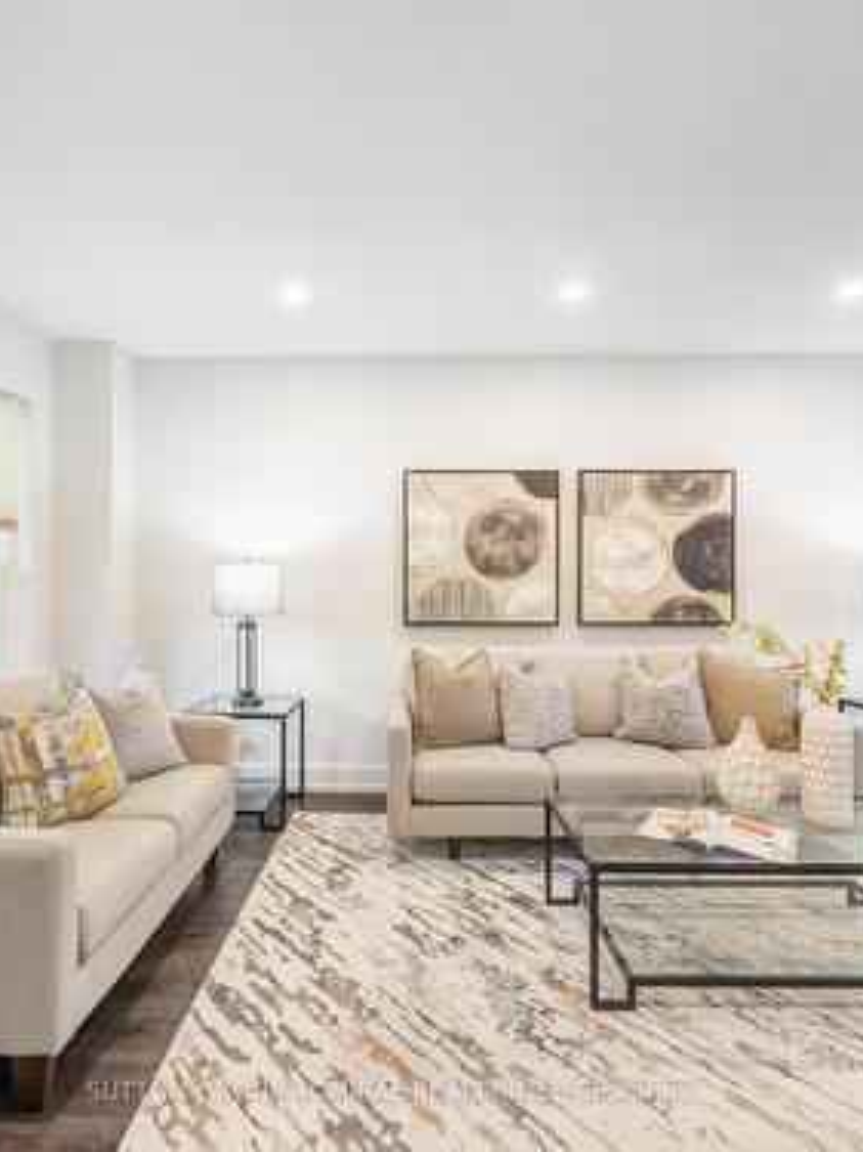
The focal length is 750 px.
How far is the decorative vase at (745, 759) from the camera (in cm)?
261.9
